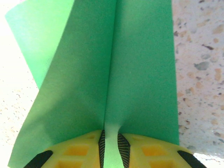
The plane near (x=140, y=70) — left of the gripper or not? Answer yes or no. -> no
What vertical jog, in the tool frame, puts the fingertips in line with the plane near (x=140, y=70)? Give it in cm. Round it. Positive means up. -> +5
